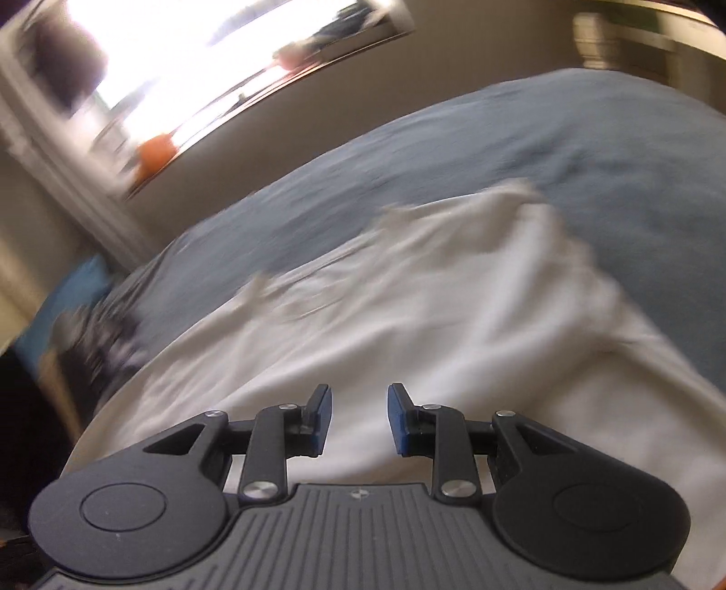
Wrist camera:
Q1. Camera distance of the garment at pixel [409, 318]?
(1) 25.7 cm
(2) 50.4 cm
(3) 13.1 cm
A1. (1) 25.7 cm

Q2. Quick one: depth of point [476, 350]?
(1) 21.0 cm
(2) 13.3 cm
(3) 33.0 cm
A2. (1) 21.0 cm

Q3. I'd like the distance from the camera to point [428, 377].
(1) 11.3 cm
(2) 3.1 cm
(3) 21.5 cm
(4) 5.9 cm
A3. (3) 21.5 cm

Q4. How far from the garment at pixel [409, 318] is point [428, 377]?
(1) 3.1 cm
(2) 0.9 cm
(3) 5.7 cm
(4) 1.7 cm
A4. (3) 5.7 cm

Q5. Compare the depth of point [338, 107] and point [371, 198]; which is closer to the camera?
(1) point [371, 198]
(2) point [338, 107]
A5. (1) point [371, 198]

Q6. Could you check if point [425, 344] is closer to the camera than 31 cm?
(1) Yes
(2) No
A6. (1) Yes

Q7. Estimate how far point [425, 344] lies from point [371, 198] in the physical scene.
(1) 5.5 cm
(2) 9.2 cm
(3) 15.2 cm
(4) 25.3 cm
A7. (4) 25.3 cm

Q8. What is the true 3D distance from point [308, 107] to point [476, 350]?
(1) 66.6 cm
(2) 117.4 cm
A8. (2) 117.4 cm

